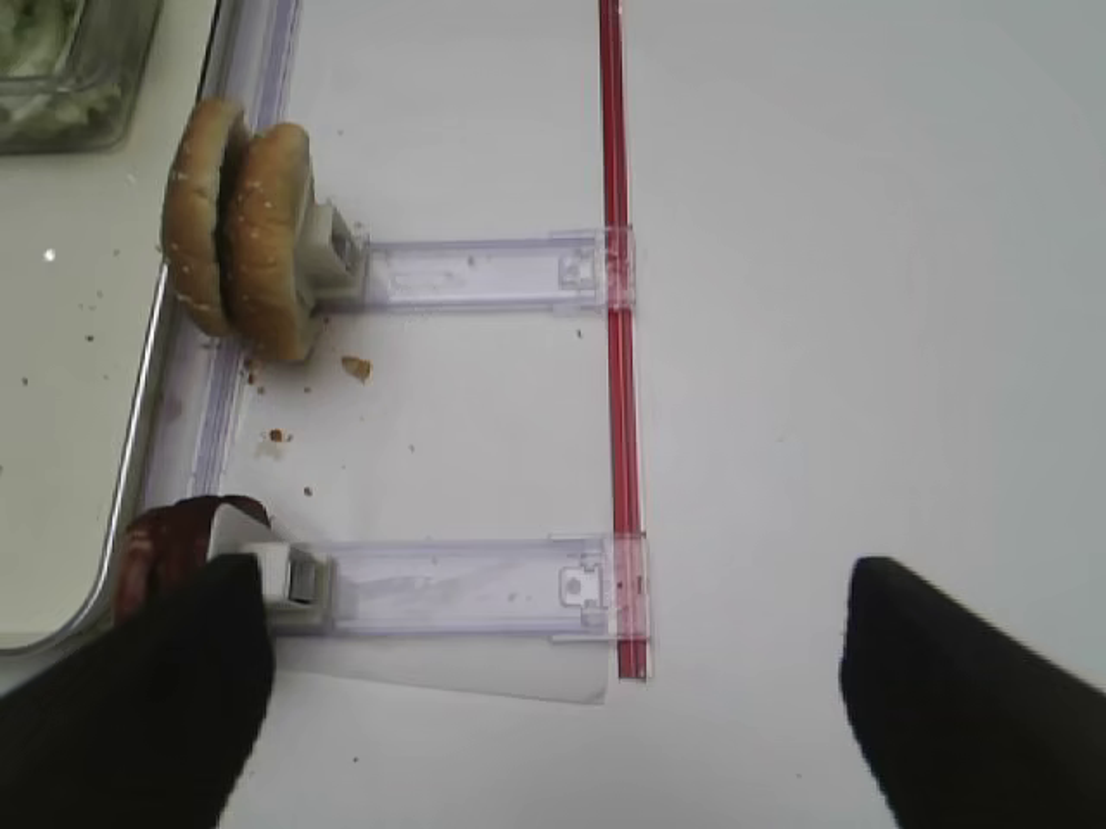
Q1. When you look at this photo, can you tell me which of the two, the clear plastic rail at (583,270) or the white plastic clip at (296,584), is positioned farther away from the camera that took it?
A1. clear plastic rail

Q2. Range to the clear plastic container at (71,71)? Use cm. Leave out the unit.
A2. 37.4

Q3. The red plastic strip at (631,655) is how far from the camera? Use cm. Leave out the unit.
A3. 29.8

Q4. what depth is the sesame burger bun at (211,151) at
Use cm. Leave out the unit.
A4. 28.3

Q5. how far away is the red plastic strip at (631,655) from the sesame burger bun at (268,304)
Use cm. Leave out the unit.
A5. 17.7

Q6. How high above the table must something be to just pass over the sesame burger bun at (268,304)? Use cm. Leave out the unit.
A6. 7.8

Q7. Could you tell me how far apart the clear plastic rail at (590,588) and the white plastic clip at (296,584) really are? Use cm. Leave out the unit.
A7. 10.3

